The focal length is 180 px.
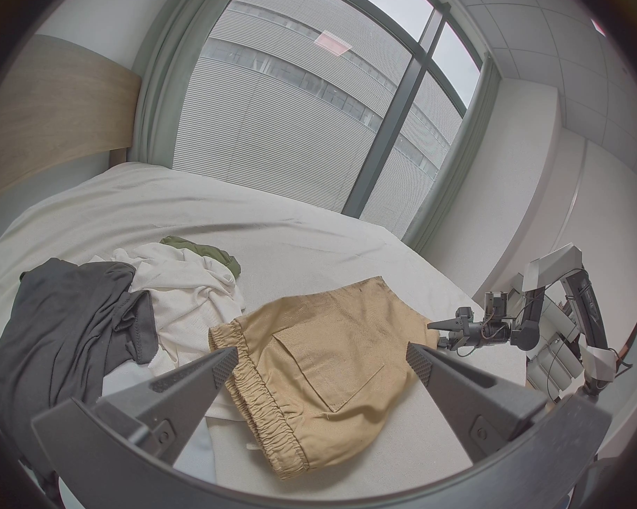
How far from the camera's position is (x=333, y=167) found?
1291 mm

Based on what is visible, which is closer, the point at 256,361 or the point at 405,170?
the point at 256,361

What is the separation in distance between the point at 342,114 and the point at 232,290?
1372 millimetres

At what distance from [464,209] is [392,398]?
212.5 cm

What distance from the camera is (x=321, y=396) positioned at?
0.16 m

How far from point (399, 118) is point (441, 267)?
5.003ft

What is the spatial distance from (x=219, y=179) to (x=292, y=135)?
21.29 inches

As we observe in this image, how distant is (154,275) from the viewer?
18.3cm

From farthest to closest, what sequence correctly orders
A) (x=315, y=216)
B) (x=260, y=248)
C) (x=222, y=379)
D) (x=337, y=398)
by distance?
(x=315, y=216) > (x=260, y=248) > (x=337, y=398) > (x=222, y=379)

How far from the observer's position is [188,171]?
2.917 feet

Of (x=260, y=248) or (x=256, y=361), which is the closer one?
(x=256, y=361)

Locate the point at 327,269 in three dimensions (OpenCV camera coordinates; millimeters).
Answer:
(24, 41, 500)

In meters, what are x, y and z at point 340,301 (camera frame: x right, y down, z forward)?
(0.042, 0.091, 0.341)

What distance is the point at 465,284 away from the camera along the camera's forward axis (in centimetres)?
151.7

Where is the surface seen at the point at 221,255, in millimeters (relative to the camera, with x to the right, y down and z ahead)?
(-184, 1, 316)

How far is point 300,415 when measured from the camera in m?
0.14

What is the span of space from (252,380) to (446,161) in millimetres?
2093

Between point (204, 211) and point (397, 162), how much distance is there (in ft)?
4.85

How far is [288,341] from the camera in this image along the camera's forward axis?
207 mm

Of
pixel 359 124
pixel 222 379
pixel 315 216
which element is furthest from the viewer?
pixel 359 124

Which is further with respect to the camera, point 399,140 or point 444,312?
point 399,140

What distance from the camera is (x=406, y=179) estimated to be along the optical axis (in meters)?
1.46

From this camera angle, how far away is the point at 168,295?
173 mm
